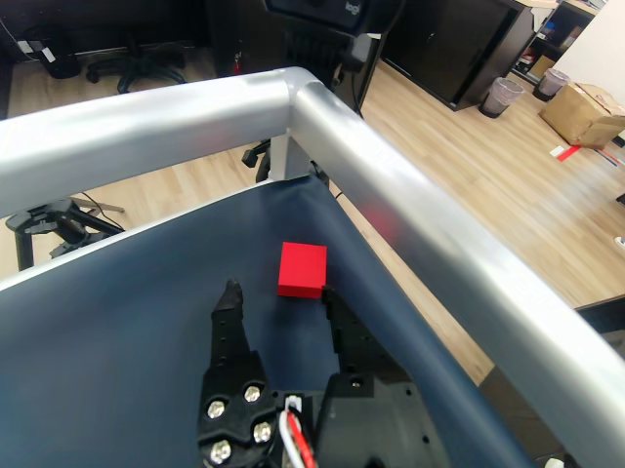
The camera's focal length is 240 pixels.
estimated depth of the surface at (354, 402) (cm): 7.1
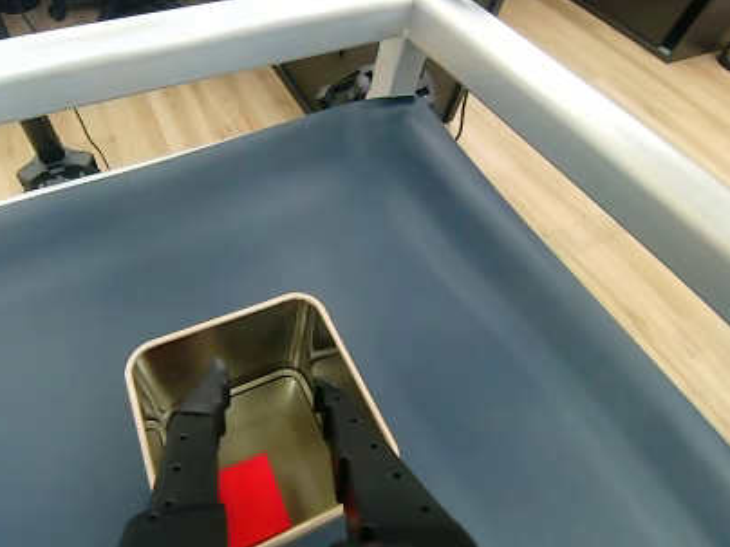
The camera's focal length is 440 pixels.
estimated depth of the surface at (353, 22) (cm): 27.9
